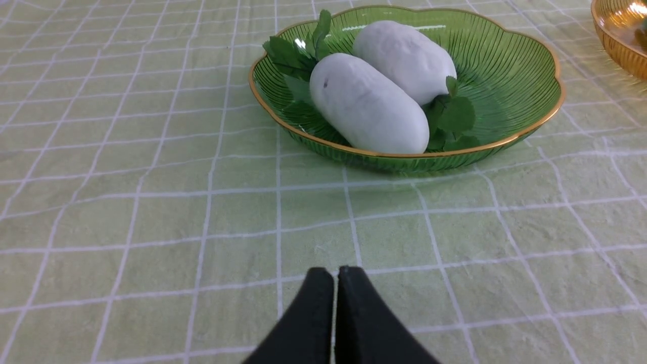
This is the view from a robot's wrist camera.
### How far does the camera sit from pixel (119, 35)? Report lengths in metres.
0.528 m.

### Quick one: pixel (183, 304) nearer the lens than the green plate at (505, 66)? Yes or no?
Yes.

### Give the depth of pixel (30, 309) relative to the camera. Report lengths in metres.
0.255 m.

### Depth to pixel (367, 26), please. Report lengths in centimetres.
41.8 cm.

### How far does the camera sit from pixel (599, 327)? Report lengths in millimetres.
237 mm.

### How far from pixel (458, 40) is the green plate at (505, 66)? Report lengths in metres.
0.055 m.

